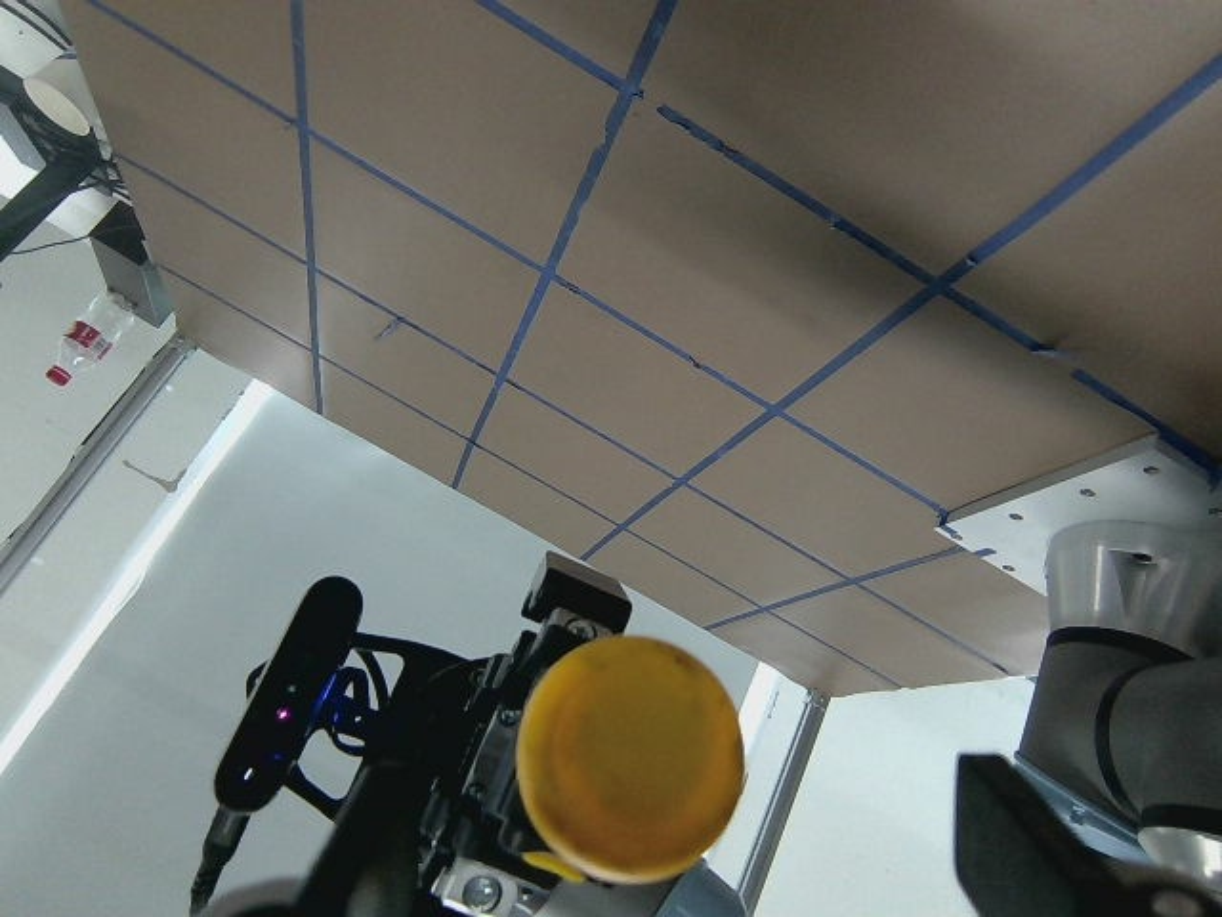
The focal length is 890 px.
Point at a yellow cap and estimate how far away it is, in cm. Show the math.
Position in the image: (631, 744)
Edges: (619, 636), (640, 882)
Span in pixels = √((640 - 619)² + (882 - 636)²) = 247 px
Physical span ≈ 3.7 cm
Distance from the camera = focal length · physical span / span in pixels = 890 · 3.7 / 247 = 13.3 cm
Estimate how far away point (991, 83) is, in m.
0.45
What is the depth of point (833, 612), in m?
1.17
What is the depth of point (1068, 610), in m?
0.71
